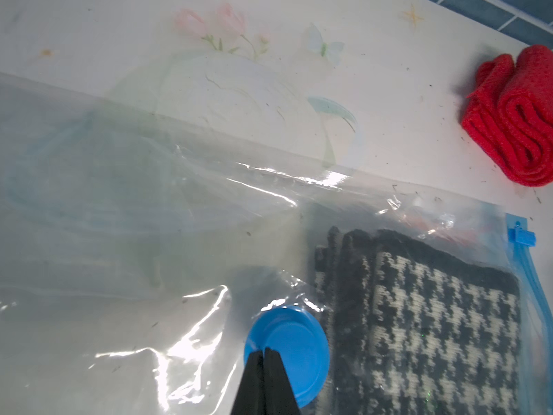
### Would the red knit near [524, 120] sit on the right once the photo is rotated through 180 degrees?
no

### If grasping right here misses the black-and-white houndstooth scarf near [421, 314], was the gripper too far to the left or right in the camera view?
left

### If I tell you to grab whichever is farther left in the image, which do you take, the black-and-white houndstooth scarf near [421, 314] or the red knit near [524, 120]?
the black-and-white houndstooth scarf

### If the image is read out row by row starting from the top, is the red knit near [524, 120] reached after the black-and-white houndstooth scarf near [421, 314]?
no

